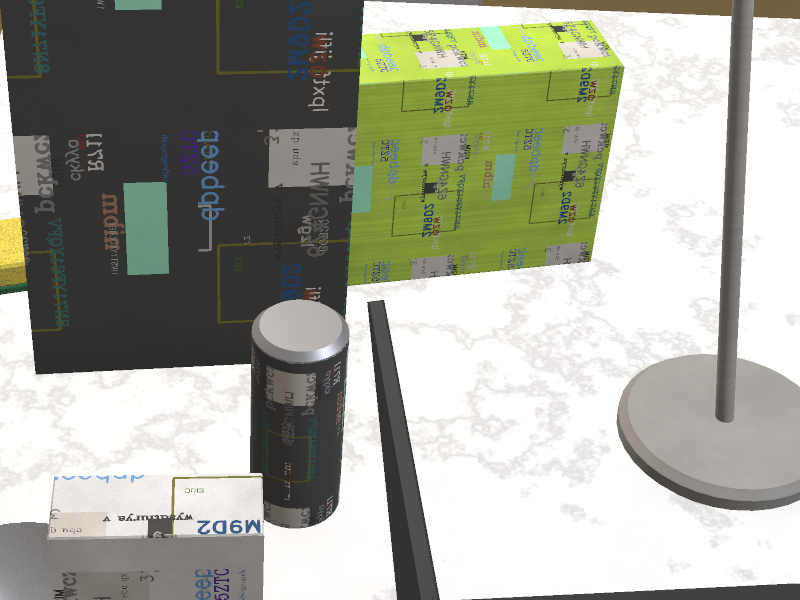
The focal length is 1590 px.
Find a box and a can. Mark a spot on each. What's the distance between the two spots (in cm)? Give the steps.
Box: pixel (480, 149), depth ≈ 106.7 cm
Can: pixel (298, 410), depth ≈ 86.3 cm
Gap in the image plane ≈ 19.5 cm
Depth gap = 106.7 - 86.3 = 20.4 cm
Distance = √(gap in the image plane² + depth gap²) = √(19.5² + 20.4²) = 28.2 cm
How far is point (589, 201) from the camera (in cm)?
111.8
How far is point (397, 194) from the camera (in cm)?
107.3
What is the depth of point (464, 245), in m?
1.11
